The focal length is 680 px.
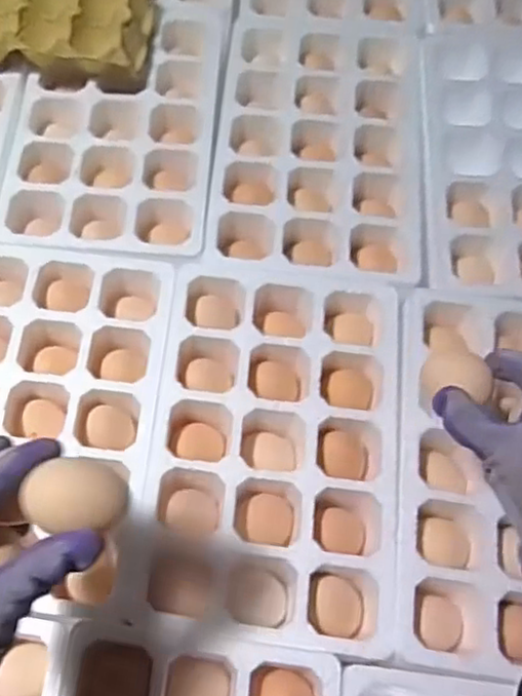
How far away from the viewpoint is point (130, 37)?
67.4 centimetres

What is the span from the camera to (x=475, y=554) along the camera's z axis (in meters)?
0.51

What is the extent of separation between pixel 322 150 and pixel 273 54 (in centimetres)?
13.1

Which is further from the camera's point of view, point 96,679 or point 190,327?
point 190,327

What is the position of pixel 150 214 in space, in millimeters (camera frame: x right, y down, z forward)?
(-105, -121, 635)

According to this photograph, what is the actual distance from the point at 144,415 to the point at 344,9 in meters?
0.51

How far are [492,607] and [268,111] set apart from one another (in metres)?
0.48

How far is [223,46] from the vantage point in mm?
726

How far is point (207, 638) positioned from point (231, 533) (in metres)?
0.07

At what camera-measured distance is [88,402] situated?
52.5 centimetres

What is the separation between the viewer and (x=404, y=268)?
24.64 inches

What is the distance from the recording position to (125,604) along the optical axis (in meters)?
0.45

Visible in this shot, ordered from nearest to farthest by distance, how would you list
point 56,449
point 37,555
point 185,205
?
point 37,555, point 56,449, point 185,205

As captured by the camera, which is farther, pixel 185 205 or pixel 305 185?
pixel 305 185

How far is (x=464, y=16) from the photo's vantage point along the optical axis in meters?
0.80

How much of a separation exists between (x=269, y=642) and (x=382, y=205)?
0.40 meters

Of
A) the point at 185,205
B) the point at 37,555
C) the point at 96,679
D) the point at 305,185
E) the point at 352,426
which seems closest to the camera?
the point at 37,555

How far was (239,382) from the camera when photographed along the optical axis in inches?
21.13

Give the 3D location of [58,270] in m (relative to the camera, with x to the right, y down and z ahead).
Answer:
(-0.180, -0.067, 0.590)

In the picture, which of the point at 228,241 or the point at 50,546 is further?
the point at 228,241

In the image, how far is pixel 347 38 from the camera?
75.9 centimetres

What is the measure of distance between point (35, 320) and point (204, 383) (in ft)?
0.49

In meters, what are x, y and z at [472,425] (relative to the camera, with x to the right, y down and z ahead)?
(0.124, 0.049, 0.427)
